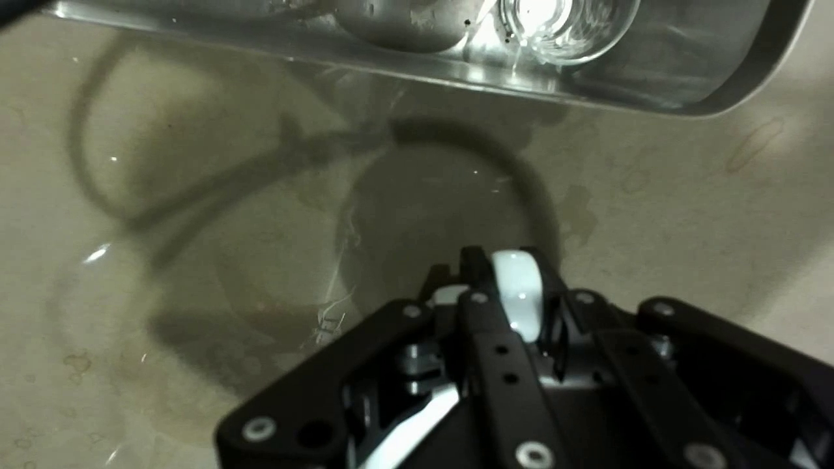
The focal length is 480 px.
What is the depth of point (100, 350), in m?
0.21
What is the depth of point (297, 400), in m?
0.09
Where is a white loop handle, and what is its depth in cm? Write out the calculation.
Position in the image: (519, 297)
Edge pixels: (513, 249), (531, 342)
Size in pixels = sqrt((531 - 513)^2 + (342 - 249)^2) = 95 px
Actual size ≈ 3.0 cm
Distance from the camera = focal length * actual size / size in pixels = 480 * 3.0 / 95 = 15.2 cm
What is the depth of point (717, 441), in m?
0.07
